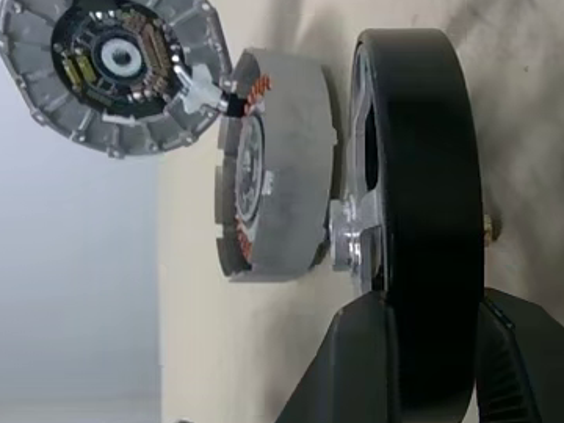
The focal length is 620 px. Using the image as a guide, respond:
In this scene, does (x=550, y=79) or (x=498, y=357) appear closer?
(x=498, y=357)

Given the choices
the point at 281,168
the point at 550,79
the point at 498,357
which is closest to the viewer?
the point at 498,357

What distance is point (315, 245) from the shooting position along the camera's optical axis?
226 millimetres

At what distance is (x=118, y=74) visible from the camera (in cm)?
26.8

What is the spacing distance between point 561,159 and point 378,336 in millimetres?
55

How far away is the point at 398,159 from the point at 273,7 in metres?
0.245

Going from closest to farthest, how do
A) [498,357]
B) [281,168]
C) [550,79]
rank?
1. [498,357]
2. [550,79]
3. [281,168]

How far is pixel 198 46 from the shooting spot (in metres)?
0.262

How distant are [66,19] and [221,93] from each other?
64 mm

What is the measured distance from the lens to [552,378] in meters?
0.067

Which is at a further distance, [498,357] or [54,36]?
[54,36]

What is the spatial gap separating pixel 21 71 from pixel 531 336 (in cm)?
24.0

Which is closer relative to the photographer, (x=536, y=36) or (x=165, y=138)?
(x=536, y=36)

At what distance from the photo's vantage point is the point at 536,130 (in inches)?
4.47

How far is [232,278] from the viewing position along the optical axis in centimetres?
26.3

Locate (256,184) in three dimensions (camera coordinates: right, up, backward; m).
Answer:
(-0.008, 0.009, -0.223)

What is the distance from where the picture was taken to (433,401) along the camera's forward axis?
0.092 meters

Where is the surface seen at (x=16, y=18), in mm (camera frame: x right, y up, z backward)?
(-99, 73, -248)

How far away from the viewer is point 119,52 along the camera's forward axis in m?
0.263

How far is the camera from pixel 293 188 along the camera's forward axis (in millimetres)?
211

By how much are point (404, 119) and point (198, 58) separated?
7.40 inches

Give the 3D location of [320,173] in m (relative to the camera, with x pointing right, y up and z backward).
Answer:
(0.014, 0.013, -0.210)

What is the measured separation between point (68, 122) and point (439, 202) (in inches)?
8.65
